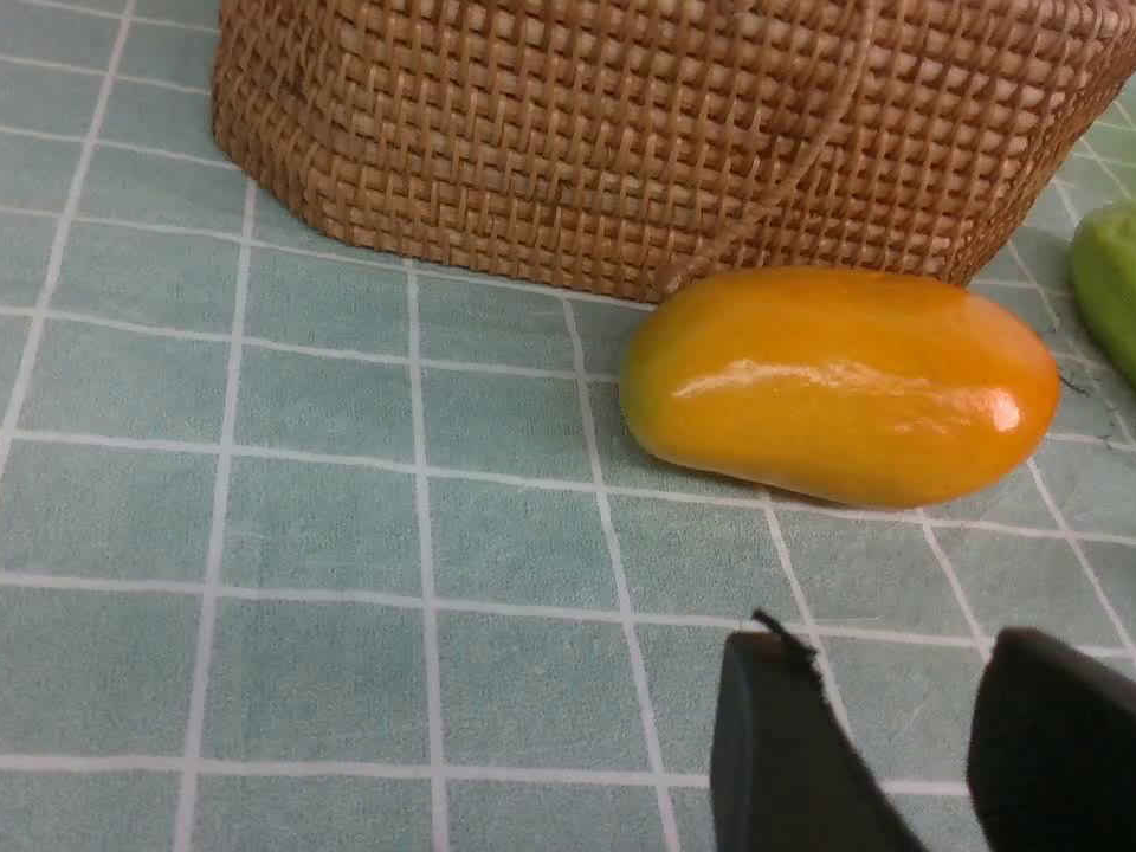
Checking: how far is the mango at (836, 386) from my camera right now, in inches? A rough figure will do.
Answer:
The depth is 10 in.
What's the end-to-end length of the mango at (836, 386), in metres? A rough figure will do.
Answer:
Roughly 0.11 m.
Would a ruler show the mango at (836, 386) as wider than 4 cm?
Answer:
Yes.
